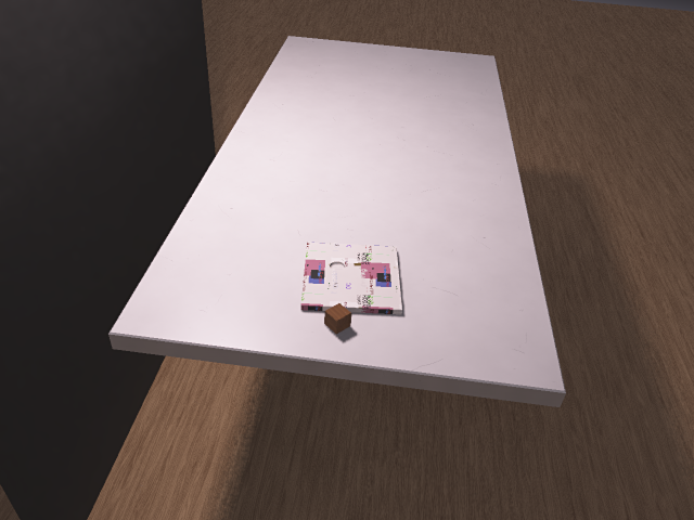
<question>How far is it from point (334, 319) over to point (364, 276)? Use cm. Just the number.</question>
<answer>11</answer>
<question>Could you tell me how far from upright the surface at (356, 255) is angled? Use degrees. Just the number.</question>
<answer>90</answer>
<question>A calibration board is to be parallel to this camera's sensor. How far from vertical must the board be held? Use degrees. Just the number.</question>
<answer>39</answer>
